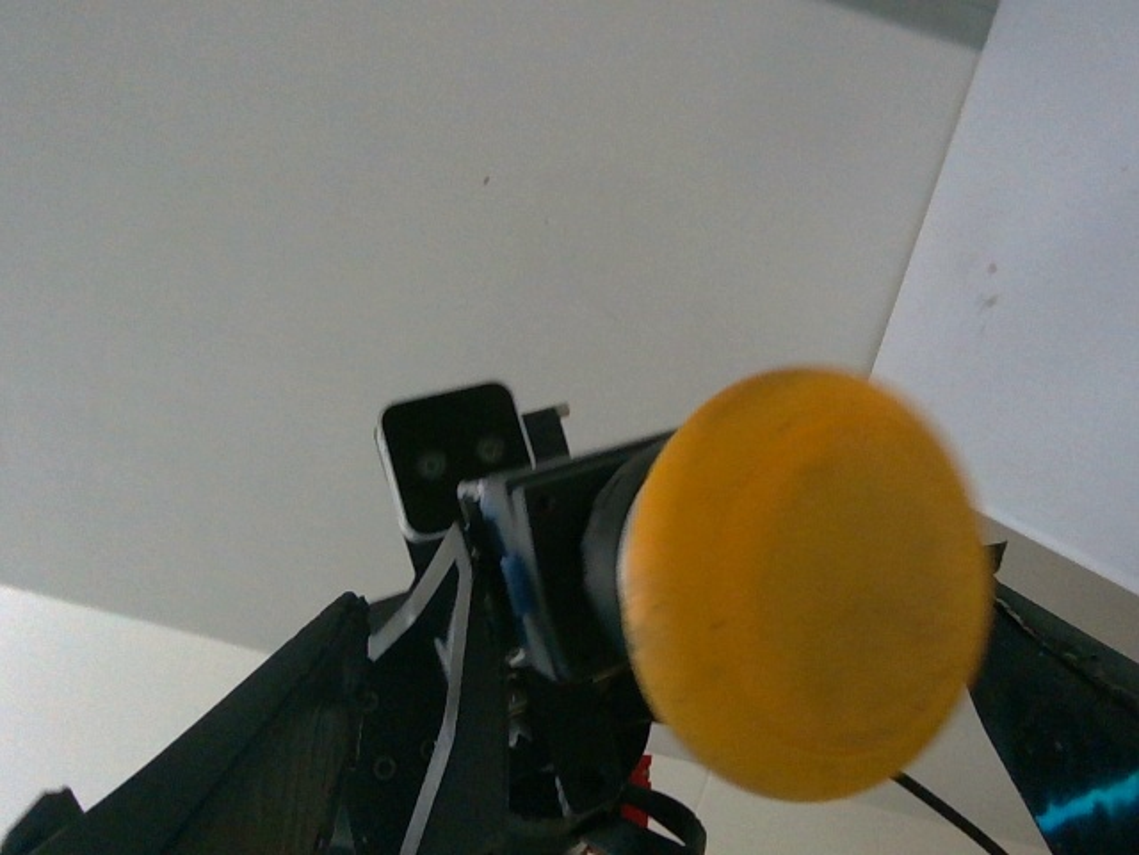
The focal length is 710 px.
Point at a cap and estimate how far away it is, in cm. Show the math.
Pixel: (810, 578)
Edges: (674, 734), (936, 435)
Apparent size = sqrt((936 - 674)^2 + (734 - 435)^2) = 398 px
Physical size ≈ 3.8 cm
Depth = focal length * physical size / apparent size = 710 * 3.8 / 398 = 6.8 cm
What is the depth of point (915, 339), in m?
0.634
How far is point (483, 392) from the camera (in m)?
0.227
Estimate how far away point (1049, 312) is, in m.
0.469
